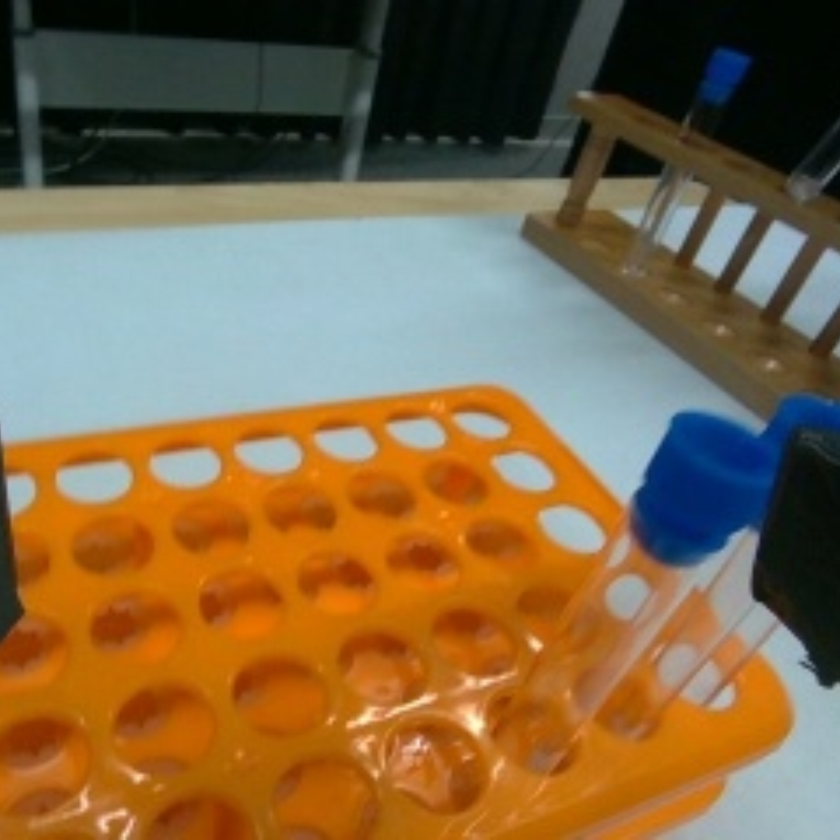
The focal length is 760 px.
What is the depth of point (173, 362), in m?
0.31
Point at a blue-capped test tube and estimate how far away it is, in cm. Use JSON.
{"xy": [694, 502], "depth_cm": 10.6}
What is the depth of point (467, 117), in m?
2.53
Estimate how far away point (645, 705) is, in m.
0.15
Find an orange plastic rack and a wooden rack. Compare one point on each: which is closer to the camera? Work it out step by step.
Orange plastic rack: pixel (302, 568), depth: about 17.3 cm
Wooden rack: pixel (768, 362), depth: about 36.1 cm
Comparison: 17.3 < 36.1
Closer to the camera: orange plastic rack
